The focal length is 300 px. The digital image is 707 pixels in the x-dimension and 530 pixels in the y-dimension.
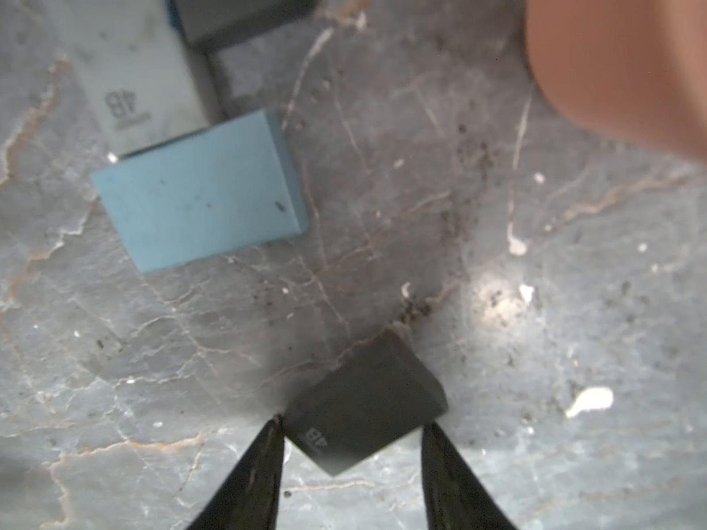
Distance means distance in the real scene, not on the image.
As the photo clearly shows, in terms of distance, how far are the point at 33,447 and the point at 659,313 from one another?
0.224 meters

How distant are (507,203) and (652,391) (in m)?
0.068

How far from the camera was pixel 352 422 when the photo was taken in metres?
0.086

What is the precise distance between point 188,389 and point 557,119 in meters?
0.128

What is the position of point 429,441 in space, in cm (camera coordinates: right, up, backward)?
(2.2, -4.8, -8.6)

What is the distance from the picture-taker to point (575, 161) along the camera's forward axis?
0.217 feet

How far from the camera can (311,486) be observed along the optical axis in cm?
11.2

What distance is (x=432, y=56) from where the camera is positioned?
6.3 centimetres

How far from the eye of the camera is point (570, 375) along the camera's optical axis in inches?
3.31

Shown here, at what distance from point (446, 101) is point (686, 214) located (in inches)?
2.37

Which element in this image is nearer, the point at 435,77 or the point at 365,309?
the point at 435,77

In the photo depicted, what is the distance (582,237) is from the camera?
0.071 meters

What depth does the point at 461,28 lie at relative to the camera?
60 millimetres

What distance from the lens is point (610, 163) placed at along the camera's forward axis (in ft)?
0.215

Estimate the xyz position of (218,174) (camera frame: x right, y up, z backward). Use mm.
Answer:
(-30, 19, -67)

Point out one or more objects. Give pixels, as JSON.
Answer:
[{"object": "dark grey eraser", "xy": [360, 390]}]

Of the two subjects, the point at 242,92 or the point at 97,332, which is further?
the point at 97,332
